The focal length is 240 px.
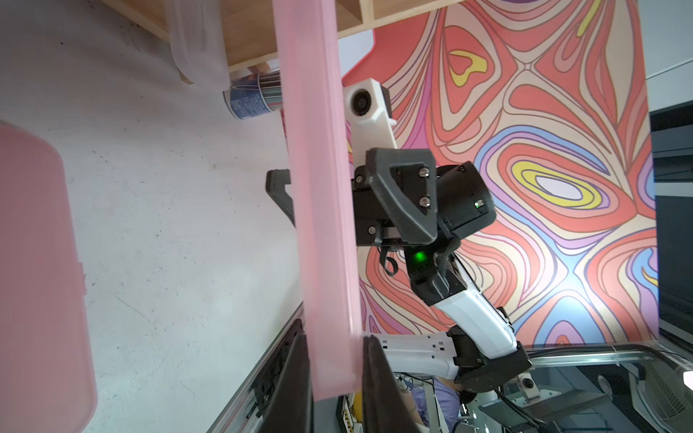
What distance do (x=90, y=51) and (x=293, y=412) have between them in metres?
0.360

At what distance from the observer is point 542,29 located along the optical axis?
2.030 feet

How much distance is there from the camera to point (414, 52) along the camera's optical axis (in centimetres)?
67.1

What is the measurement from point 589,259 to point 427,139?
1.757 feet

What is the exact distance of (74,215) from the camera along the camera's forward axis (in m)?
0.210

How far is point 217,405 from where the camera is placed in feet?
1.067

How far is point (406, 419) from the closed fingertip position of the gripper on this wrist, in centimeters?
3.9

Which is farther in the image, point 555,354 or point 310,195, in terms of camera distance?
point 555,354

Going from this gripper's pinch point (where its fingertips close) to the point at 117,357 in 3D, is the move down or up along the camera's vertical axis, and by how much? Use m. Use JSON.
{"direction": "down", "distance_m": 0.076}

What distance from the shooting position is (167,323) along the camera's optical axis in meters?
0.275

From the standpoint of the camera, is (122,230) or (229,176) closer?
(122,230)

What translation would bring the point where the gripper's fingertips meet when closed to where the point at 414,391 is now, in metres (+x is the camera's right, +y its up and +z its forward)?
(0.123, -0.261, 0.354)

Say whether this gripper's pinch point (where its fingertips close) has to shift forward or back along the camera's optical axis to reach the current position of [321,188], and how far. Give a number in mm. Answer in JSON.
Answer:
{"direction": "back", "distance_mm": 20}

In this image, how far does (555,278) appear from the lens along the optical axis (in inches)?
26.74

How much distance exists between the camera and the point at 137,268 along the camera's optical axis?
253 millimetres

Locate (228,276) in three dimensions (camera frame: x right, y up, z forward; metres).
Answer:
(-0.189, -0.094, 0.381)

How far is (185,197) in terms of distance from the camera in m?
0.324

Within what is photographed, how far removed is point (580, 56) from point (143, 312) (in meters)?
0.993

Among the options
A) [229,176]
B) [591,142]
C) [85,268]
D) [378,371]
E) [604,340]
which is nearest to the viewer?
[378,371]

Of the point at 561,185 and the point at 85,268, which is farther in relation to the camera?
the point at 561,185

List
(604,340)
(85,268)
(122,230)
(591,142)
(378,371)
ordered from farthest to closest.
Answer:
(604,340)
(591,142)
(122,230)
(85,268)
(378,371)

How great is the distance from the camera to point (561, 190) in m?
0.648

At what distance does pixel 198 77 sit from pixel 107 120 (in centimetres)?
9.8

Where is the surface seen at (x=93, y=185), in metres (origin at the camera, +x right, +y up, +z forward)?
(-0.238, 0.024, 0.226)

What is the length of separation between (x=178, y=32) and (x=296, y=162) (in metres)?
0.293

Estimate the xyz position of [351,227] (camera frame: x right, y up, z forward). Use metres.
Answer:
(0.001, -0.005, 0.080)

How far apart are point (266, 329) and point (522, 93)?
2.679ft
